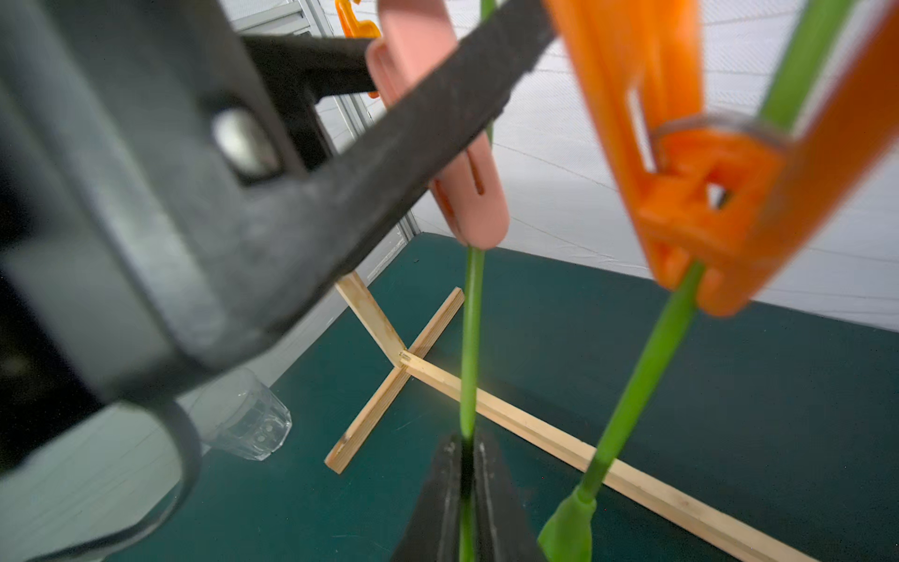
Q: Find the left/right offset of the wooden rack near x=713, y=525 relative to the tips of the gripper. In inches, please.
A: Right 7.1 inches
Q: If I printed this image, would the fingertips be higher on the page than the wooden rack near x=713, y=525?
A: Yes
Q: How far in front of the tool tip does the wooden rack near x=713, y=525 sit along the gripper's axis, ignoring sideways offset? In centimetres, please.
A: 6.5 centimetres
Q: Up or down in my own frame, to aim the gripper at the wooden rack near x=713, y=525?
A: Down
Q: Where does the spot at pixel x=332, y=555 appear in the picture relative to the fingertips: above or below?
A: Below
